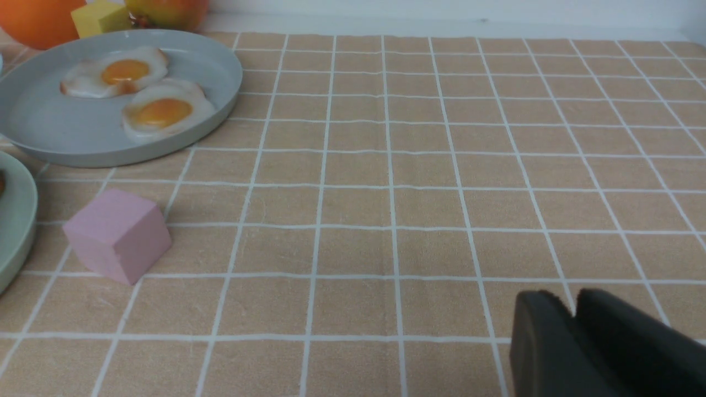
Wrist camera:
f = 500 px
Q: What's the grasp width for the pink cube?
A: Somewhere near 2.1 inches.
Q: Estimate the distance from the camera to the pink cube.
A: Approximately 10.3 inches.
